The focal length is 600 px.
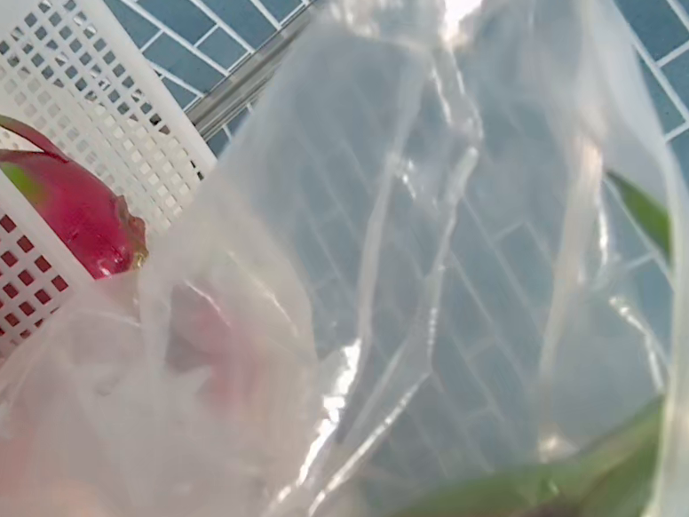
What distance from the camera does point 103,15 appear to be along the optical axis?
1.373 feet

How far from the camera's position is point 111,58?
43.1 centimetres

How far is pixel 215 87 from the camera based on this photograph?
0.757 meters

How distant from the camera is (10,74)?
41.1cm

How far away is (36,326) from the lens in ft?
0.838

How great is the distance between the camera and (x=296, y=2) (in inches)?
28.07

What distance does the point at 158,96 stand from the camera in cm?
44.2

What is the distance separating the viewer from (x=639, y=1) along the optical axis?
26.73 inches
